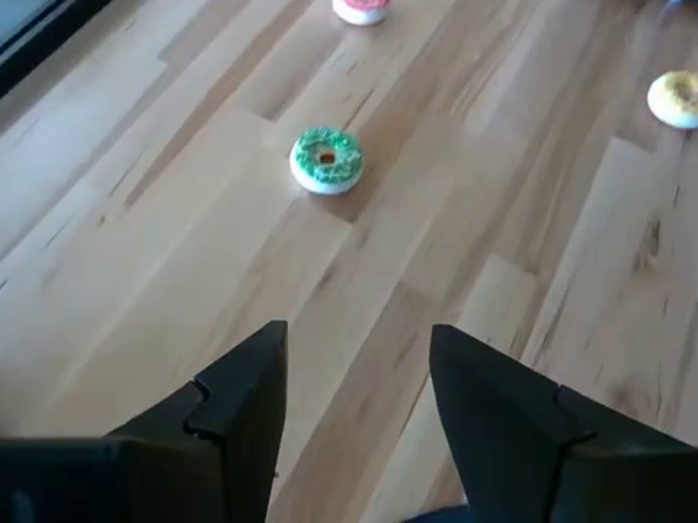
Exceeds 9 cm in width: the green donut located at (325, 143)? Return a boolean. -> False
In this picture, how far from the camera is the green donut located at (325, 143)? -> 32.7 cm.
